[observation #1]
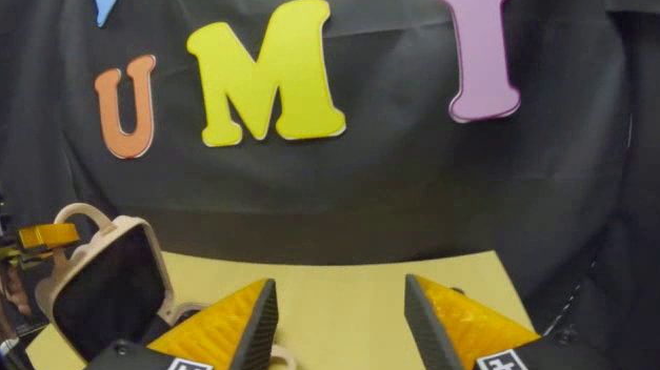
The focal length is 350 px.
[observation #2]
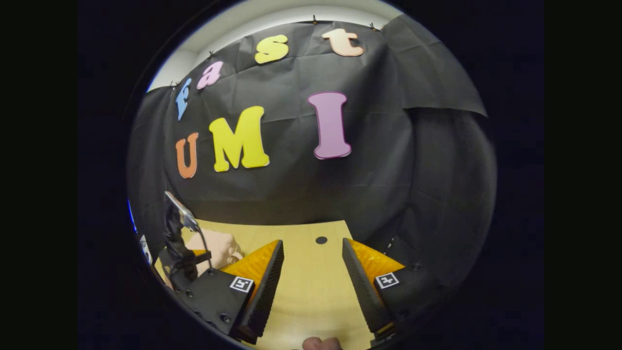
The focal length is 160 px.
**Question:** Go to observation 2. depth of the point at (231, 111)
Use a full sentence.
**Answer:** By my estimate, the point at (231, 111) is 0.647 metres from the camera.

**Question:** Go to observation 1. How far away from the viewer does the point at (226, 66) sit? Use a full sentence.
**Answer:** The depth of the point at (226, 66) is 0.723 metres.

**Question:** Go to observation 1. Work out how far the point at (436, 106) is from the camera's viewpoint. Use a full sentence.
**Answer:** In camera coordinates, the point at (436, 106) has a depth of 0.672 metres.

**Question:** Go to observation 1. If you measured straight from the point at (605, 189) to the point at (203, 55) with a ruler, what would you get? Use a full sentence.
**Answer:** The distance separating the point at (605, 189) and the point at (203, 55) is roughly 1.047 metres.

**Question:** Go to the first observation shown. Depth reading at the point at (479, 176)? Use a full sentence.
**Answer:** The distance between the lens and the point at (479, 176) is 0.715 metres.

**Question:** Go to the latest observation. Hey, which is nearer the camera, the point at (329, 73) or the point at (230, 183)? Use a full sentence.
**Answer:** From the camera's viewpoint, the closer of the point at (329, 73) and the point at (230, 183) is the point at (329, 73).

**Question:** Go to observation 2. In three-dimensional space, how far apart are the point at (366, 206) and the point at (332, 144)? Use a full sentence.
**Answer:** The real-world distance between the point at (366, 206) and the point at (332, 144) is approximately 0.410 metres.

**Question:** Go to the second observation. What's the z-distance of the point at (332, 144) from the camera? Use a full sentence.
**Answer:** The estimated depth of the point at (332, 144) from the camera is 0.693 metres.

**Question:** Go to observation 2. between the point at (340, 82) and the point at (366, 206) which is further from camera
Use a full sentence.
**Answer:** Of the two, the point at (340, 82) and the point at (366, 206), the farther is the point at (366, 206).

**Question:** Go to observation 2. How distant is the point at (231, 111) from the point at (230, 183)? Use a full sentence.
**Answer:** The straight-line distance between the point at (230, 183) and the point at (231, 111) is 0.440 metres.

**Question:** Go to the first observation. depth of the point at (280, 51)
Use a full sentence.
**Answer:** The z-distance from the camera to the point at (280, 51) is 0.689 metres.

